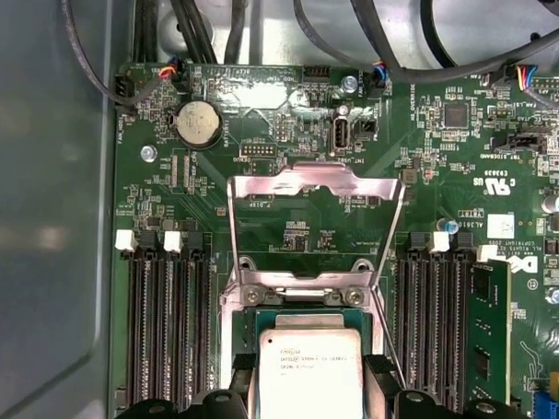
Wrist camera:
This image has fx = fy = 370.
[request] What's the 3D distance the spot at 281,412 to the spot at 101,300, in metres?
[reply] 0.093 m
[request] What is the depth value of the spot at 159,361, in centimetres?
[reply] 16.7 cm
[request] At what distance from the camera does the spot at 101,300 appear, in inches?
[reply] 6.5 in
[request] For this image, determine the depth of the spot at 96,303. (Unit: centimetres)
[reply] 16.3 cm
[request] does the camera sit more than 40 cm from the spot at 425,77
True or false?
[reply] false
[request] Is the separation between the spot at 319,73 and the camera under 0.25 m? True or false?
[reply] true
